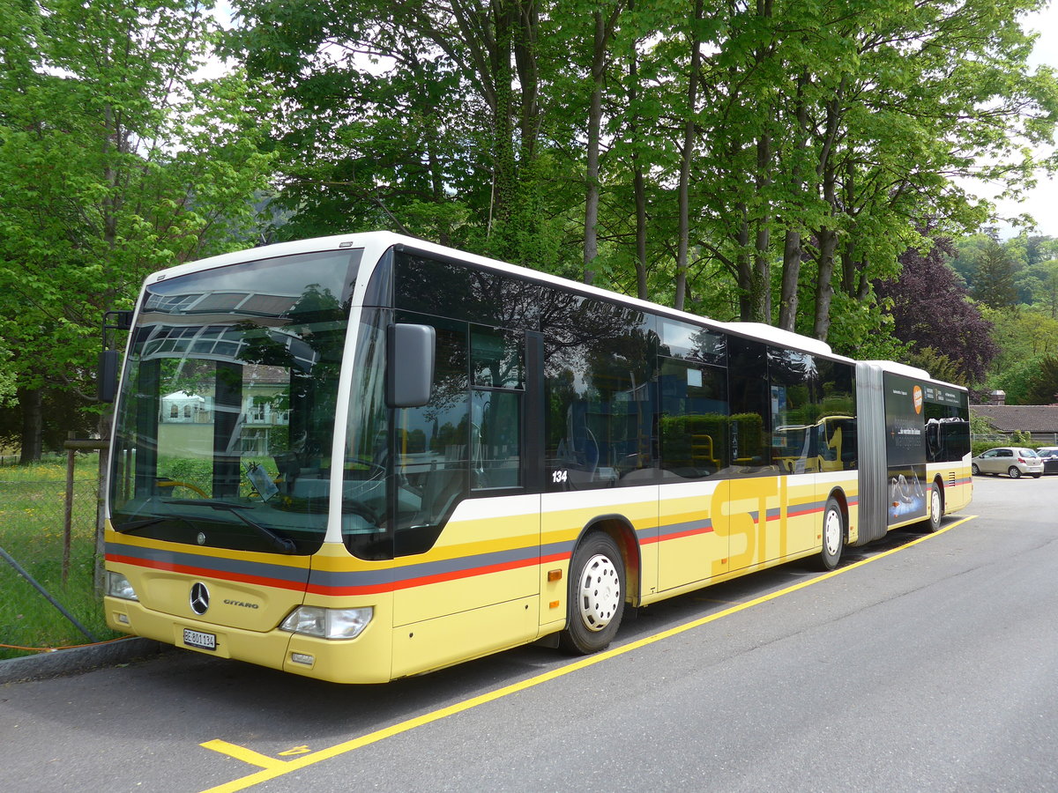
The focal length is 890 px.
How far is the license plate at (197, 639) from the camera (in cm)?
544.2
